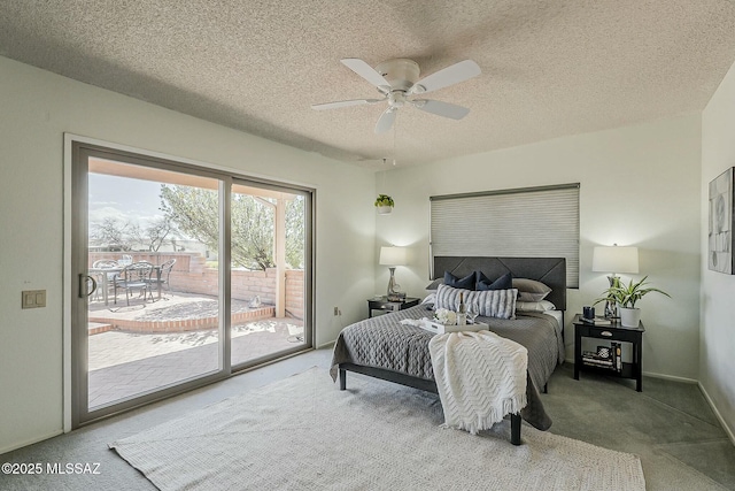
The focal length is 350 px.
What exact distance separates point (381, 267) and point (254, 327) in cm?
230

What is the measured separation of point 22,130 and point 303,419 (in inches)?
113

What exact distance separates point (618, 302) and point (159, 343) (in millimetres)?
4559

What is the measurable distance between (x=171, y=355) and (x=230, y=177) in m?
1.88

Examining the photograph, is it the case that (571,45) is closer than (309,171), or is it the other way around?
(571,45)

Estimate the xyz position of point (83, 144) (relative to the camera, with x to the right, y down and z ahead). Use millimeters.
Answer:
(-2200, -782, 2709)

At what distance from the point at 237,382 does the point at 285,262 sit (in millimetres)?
1517

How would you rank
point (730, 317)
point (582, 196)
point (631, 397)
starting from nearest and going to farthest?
point (730, 317) → point (631, 397) → point (582, 196)

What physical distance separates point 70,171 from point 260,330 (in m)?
2.45

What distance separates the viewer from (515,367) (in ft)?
7.64

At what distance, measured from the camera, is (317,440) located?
7.99 feet

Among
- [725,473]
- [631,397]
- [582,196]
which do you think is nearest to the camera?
[725,473]

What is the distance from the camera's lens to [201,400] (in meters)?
3.12

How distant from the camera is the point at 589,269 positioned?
3.96 m

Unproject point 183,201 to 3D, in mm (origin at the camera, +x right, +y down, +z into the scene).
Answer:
(-1826, -432, 3467)

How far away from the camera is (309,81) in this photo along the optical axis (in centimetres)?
269

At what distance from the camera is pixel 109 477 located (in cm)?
208

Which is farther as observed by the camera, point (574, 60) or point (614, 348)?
point (614, 348)

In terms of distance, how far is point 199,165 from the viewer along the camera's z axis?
3.43m

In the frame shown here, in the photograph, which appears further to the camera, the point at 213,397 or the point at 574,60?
the point at 213,397

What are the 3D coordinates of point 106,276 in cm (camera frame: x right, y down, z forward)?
(-219, 26, 293)

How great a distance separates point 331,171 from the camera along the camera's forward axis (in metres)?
4.98

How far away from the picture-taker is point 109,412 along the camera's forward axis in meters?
2.83
